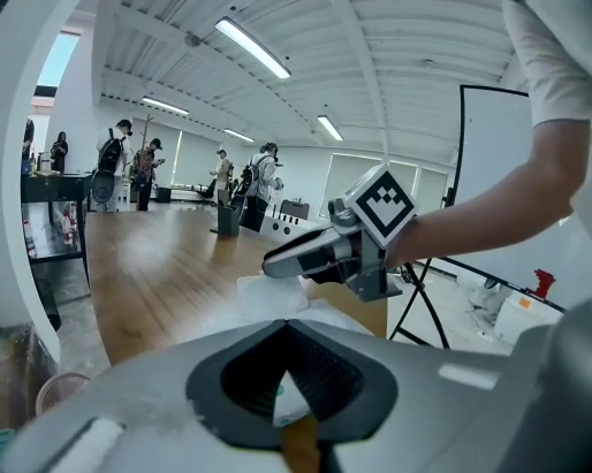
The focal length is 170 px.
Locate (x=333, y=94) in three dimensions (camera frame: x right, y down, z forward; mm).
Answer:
(698, -2438, 2484)

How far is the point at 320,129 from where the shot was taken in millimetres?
4076

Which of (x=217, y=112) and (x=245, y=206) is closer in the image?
(x=245, y=206)

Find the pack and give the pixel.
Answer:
(273,296)

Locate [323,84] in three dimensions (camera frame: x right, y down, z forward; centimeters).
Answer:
(49.1, -244.7, 225.6)

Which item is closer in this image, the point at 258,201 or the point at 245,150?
the point at 258,201

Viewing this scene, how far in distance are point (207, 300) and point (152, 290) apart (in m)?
0.094

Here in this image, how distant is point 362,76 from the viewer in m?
1.869

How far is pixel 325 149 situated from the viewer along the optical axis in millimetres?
4530

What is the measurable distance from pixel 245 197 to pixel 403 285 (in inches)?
103.48

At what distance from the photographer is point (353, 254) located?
199 mm

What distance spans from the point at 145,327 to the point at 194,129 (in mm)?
5903

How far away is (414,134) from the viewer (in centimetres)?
301.8

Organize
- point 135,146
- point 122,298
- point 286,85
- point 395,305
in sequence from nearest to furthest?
point 122,298 < point 395,305 < point 286,85 < point 135,146

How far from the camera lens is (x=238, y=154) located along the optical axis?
502.0 centimetres

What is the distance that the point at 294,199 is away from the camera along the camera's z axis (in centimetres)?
495.4

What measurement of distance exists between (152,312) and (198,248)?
0.901 feet

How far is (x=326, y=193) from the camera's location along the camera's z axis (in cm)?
465.2
